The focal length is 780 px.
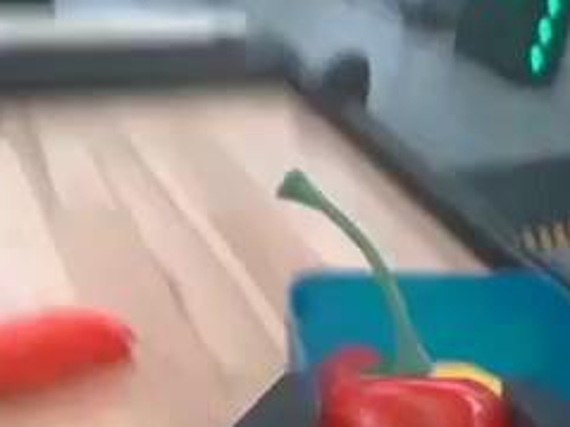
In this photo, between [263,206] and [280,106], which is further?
[280,106]

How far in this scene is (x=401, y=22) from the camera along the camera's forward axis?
12.894ft

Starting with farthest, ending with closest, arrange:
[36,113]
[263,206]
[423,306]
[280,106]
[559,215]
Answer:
1. [559,215]
2. [280,106]
3. [36,113]
4. [263,206]
5. [423,306]

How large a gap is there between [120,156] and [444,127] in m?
2.46

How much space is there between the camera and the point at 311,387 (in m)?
0.10

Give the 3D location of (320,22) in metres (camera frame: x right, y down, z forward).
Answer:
(0.175, -0.891, 3.730)

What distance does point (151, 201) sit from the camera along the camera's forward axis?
49.6 cm

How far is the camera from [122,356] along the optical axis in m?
0.36

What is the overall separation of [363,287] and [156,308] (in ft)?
0.41

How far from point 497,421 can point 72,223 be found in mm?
403

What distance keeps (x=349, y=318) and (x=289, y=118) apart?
0.33m

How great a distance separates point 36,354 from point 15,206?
16.3 centimetres

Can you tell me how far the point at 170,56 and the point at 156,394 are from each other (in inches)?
15.83

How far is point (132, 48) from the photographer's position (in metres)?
0.69

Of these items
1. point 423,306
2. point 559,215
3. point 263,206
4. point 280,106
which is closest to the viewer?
point 423,306

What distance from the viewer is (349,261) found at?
464 mm

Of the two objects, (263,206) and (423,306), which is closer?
(423,306)

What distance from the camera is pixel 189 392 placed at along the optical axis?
349mm

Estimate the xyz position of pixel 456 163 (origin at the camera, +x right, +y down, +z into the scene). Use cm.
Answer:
(58.6, -16.7, 262.3)

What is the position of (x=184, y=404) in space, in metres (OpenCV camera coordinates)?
(-0.045, 0.086, 0.343)

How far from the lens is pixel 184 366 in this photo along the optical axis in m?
0.36

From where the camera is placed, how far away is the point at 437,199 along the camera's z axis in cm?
51.7
